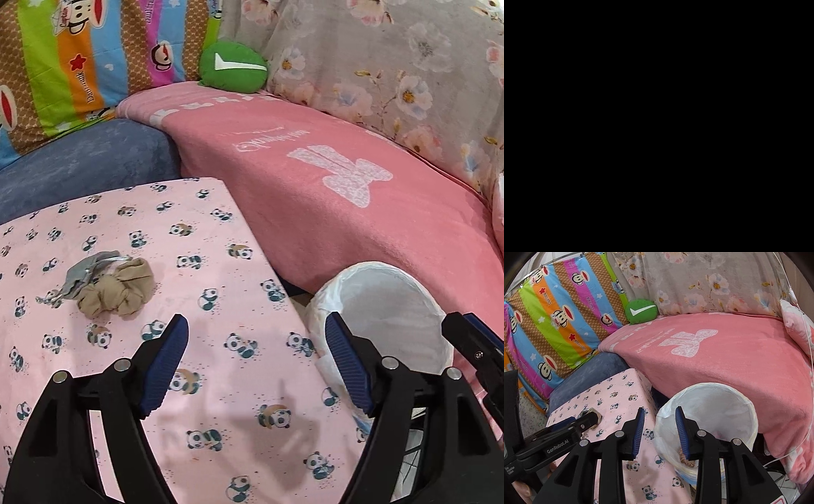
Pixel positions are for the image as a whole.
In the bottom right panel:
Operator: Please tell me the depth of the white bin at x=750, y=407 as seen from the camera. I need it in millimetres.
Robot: About 221 mm from the camera.
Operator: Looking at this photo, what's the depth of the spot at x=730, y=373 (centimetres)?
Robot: 29.4 cm from the camera.
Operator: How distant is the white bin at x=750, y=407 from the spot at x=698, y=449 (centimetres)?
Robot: Roughly 24.2 cm in a straight line.
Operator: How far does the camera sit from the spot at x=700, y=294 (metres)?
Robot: About 0.702 m from the camera.
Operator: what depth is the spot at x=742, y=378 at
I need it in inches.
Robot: It's about 10.6 in away.
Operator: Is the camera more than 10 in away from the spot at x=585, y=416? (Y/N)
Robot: N.
